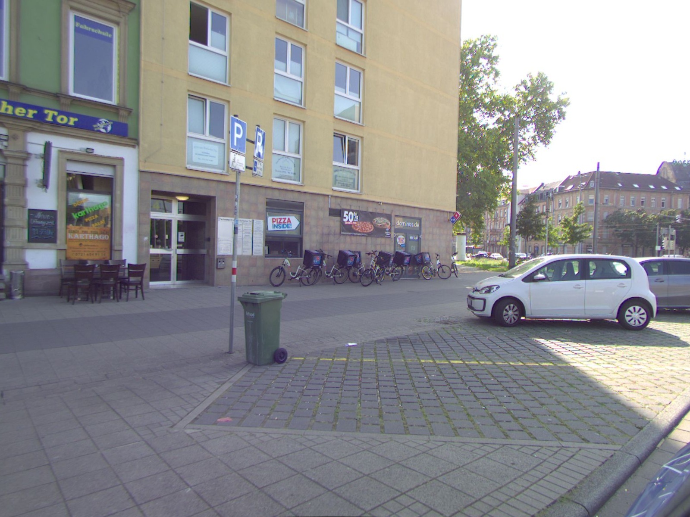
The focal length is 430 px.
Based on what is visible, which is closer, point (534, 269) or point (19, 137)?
point (534, 269)

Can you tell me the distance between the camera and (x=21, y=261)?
10.0m

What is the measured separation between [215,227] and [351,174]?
645 centimetres

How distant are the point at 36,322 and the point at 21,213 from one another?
4.15 meters

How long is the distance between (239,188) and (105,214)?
4011 millimetres

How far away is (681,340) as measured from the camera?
7421mm

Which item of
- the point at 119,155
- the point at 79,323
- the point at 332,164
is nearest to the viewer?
the point at 79,323

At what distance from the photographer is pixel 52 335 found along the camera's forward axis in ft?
21.7

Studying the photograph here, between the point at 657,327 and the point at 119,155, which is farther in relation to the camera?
the point at 119,155

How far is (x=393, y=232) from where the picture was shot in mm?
19011

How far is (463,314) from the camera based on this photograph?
10.3 meters

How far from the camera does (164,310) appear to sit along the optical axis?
29.7 feet

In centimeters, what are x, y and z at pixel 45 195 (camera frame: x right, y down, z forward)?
(-743, -151, 1040)

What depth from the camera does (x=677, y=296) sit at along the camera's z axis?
1094 centimetres

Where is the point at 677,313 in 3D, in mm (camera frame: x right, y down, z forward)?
(8120, 1296, 10709)

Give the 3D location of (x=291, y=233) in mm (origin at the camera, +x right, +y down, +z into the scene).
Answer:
(-1918, -889, 15425)

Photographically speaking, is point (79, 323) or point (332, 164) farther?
point (332, 164)

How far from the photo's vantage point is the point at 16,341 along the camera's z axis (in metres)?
6.14

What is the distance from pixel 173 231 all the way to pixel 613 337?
12.1m

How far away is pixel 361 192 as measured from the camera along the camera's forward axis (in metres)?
17.5

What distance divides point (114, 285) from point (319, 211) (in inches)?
295

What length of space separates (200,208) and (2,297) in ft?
21.7

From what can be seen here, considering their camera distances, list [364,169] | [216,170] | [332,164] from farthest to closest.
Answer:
[364,169]
[332,164]
[216,170]
